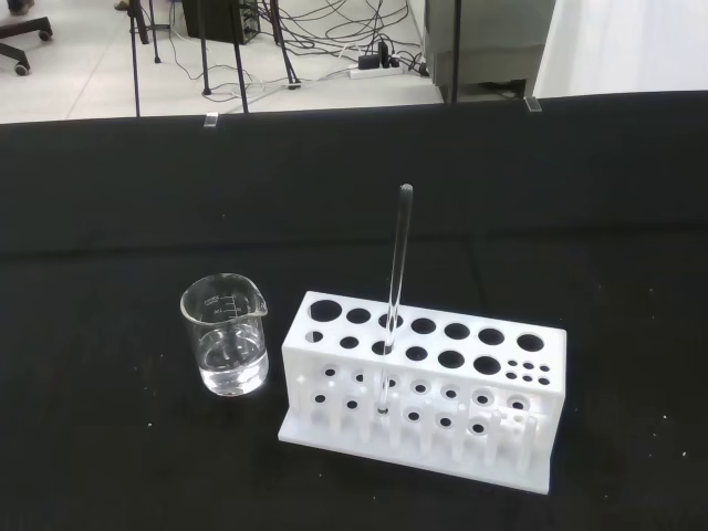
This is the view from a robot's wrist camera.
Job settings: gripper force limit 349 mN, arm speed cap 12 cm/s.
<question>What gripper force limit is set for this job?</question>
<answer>The gripper force limit is set to 349 mN.</answer>
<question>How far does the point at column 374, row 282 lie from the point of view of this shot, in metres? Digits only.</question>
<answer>0.750</answer>
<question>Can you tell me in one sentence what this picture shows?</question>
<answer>A glass beaker holding some clear liquid sits on a black surface beside a white test tube rack with a clear glass rod or tube standing in it, with cables on the floor behind.</answer>
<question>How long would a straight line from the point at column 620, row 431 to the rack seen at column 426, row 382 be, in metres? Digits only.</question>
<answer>0.187</answer>
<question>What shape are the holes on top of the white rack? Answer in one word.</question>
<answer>Round</answer>
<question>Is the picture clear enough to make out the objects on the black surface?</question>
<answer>Yes, the objects are clear and well lit, though the image looks a little soft.</answer>
